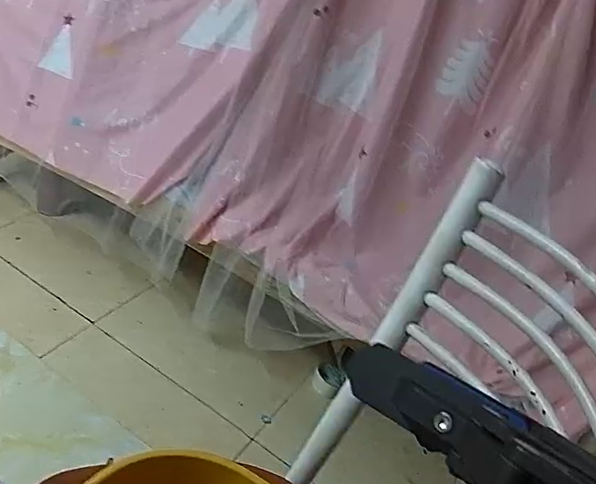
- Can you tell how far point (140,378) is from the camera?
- Its depth is about 1.196 m.
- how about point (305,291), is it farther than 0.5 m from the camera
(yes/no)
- Yes.
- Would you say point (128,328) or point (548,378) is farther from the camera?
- That's point (128,328).
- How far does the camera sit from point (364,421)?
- About 1.367 m.
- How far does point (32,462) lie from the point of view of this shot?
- It's 0.900 m away.
